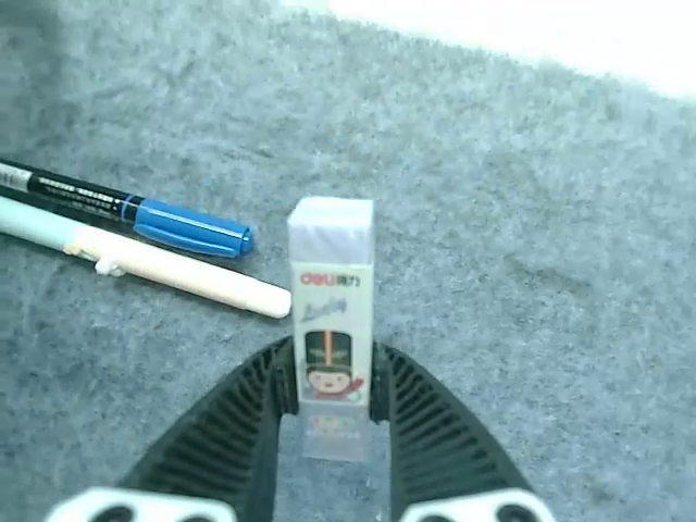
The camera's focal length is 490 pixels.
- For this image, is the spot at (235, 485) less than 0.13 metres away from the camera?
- Yes
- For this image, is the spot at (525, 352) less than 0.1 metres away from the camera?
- No
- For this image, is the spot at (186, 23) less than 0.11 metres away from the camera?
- No
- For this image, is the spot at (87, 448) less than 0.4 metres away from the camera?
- Yes
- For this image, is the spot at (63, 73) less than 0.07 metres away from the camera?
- No
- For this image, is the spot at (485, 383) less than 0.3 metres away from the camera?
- Yes
